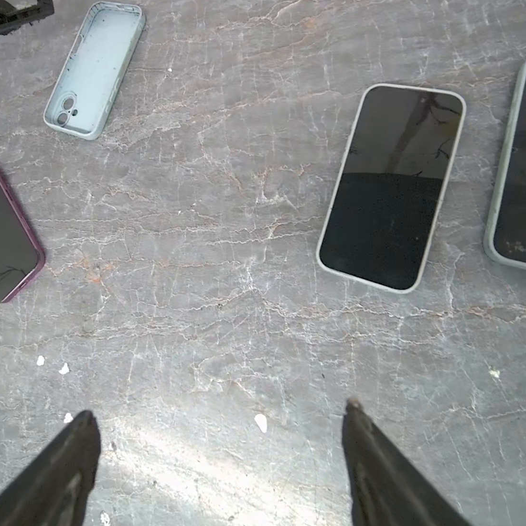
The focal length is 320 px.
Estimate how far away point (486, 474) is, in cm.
21.0
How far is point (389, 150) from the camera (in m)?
0.255
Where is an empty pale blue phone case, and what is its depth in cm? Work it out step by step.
Location: (96, 68)
Edge pixels: (68, 133), (120, 3)
Apparent size = sqrt((120 - 68)**2 + (133 - 3)**2) = 140 px
Real size ~ 15.4 cm
Distance from the camera = focal length * real size / apparent size = 320 * 15.4 / 140 = 35.2 cm
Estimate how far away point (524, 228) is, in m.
0.221
